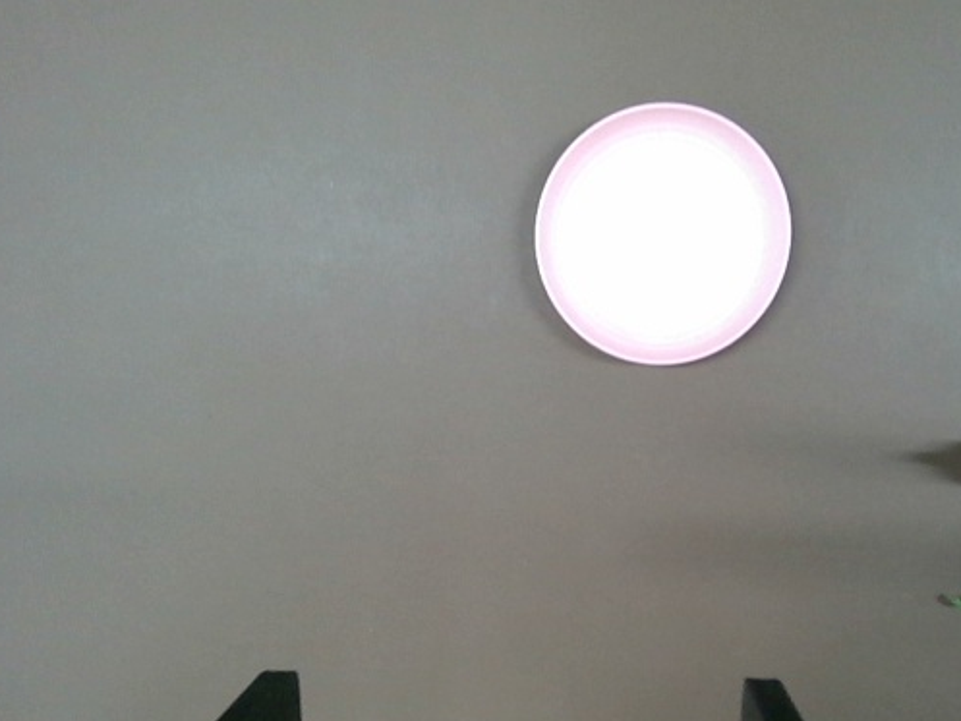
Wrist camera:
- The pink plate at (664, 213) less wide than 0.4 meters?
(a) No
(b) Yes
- (b) Yes
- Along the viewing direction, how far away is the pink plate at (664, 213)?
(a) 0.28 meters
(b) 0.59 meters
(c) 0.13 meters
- (b) 0.59 meters
